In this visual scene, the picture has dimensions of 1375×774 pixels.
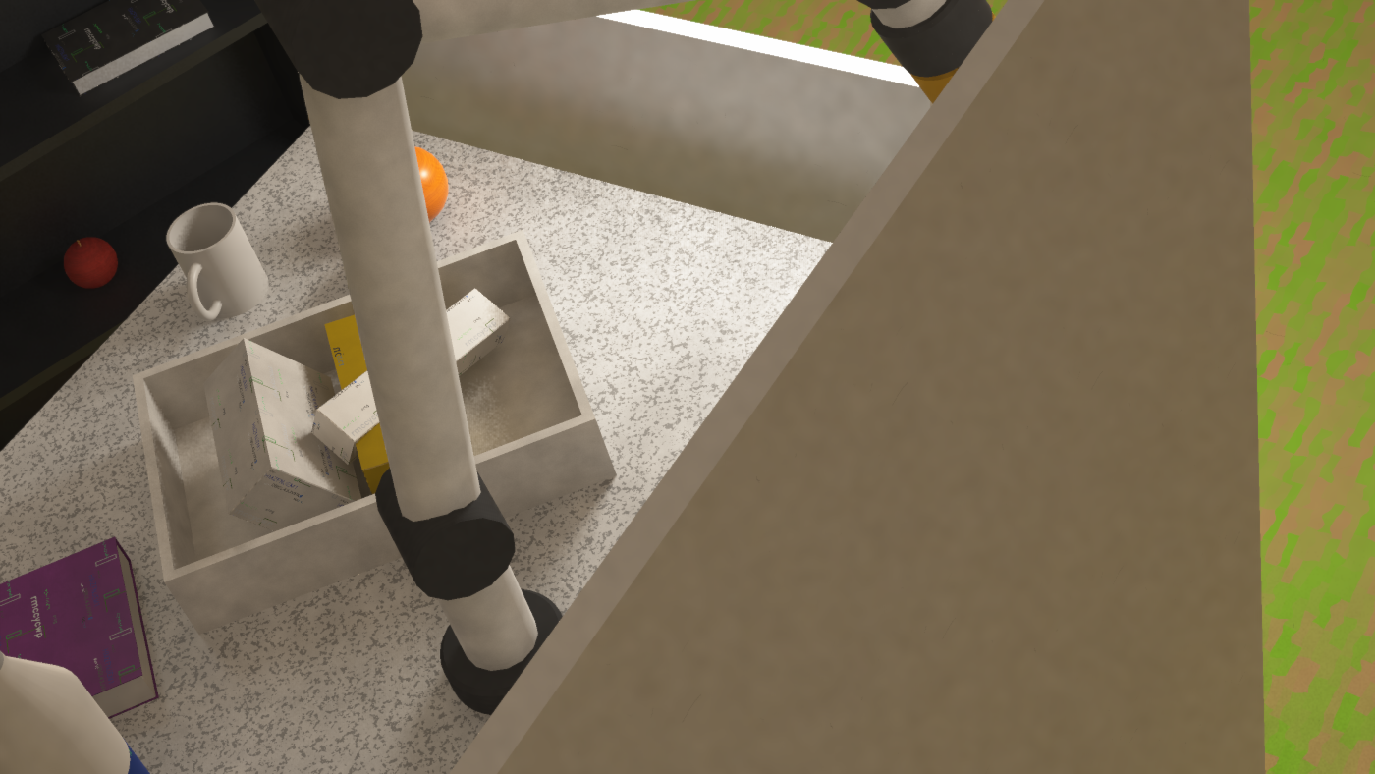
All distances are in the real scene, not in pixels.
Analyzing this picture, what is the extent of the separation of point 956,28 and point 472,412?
25.14 inches

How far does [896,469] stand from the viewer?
1158 mm

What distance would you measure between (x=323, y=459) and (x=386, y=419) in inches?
14.28

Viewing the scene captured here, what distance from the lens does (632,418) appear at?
1.81 m

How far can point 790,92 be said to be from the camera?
1904 mm

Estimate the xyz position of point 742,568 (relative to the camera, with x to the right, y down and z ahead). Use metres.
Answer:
(0.027, 0.090, 1.030)

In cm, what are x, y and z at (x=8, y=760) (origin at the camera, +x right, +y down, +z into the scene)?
(-45.9, 25.3, 139.4)

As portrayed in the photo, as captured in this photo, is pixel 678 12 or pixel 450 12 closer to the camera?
pixel 450 12

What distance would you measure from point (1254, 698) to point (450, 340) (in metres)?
1.04

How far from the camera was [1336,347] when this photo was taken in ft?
8.67

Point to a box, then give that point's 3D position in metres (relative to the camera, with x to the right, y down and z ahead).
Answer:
(274, 439), at (-0.348, 0.044, 1.737)

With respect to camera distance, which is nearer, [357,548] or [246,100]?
[357,548]

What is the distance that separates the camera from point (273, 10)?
120.1 centimetres

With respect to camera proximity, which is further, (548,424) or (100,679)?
(548,424)

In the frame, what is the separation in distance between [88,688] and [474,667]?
0.33 metres

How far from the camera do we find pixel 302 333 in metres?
1.89

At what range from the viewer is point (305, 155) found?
2169mm

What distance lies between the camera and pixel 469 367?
6.225 feet
